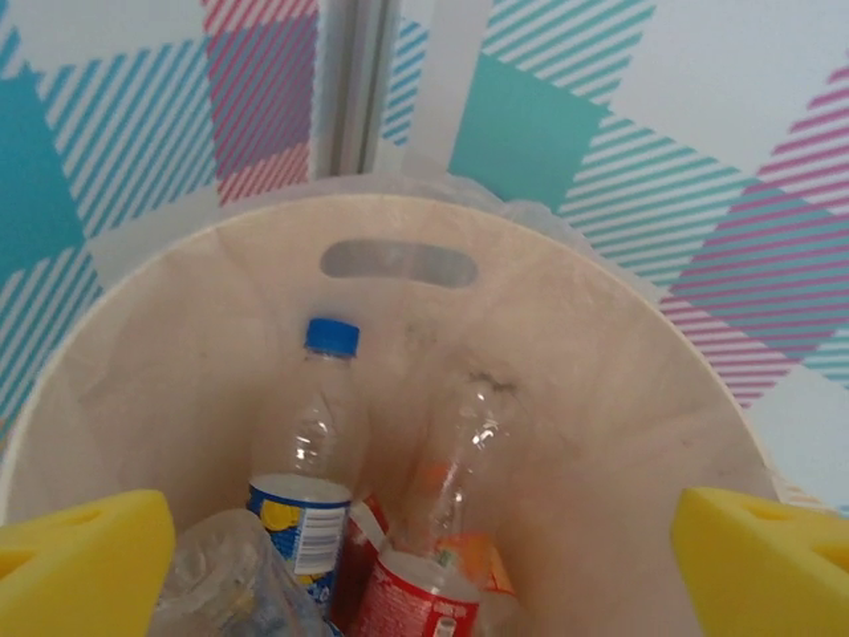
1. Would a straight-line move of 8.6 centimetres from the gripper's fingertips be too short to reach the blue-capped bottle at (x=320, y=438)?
Yep.
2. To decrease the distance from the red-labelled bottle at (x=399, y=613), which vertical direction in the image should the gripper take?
down
